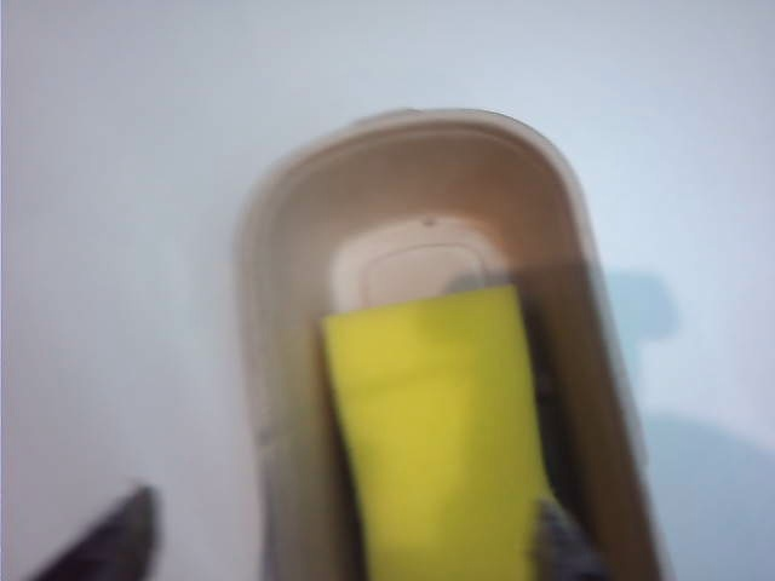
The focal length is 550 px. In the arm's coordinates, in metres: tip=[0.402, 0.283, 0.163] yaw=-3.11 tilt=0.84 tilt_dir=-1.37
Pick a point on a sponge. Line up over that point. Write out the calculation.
Sponge: at (431, 380)
Spot straight below the gripper: (415, 476)
Error right in the picture ≈ 0.005 m
Error up in the picture ≈ 0.030 m
Picture right, in the arm's axes = (cos(yaw), sin(yaw)) = (cos(-3.11), sin(-3.11)) = (-1.000, -0.032)
Picture up, in the arm's axes = (-sin(yaw), cos(yaw)) = (0.032, -1.000)
Move = error right * picture right + error up * picture up = 0.005 * (-1.000, -0.032) + 0.030 * (0.032, -1.000) = (-0.004, -0.030) m
Target = tip + move = (0.402, 0.283) + (-0.004, -0.030) = (0.398, 0.253) m
Length of the move = sqrt((-0.004)^2 + (-0.030)^2) = 0.030 m
Lined up before moving (within 0.02 m)? 0.030 >= 0.02, so no
